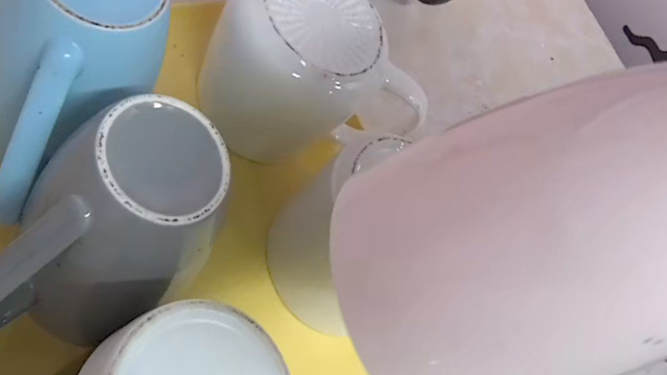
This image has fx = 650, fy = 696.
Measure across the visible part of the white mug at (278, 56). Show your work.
True size ≈ 10.6 cm
Edge pixels: (199, 74), (385, 34)
Size in the image = √((385 − 199)² + (74 − 34)²) = 190 px
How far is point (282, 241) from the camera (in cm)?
35.0
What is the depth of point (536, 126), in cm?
15.8
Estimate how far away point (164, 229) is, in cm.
23.3
